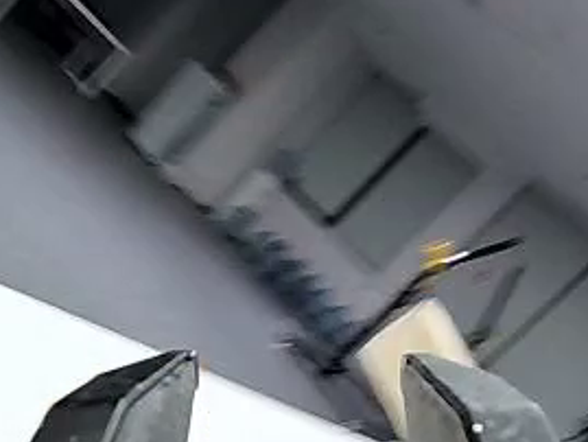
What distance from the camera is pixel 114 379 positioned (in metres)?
0.082

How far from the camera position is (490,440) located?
63 millimetres

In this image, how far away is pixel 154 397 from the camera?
79 mm

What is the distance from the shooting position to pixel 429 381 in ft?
0.257

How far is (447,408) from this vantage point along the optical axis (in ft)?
0.232
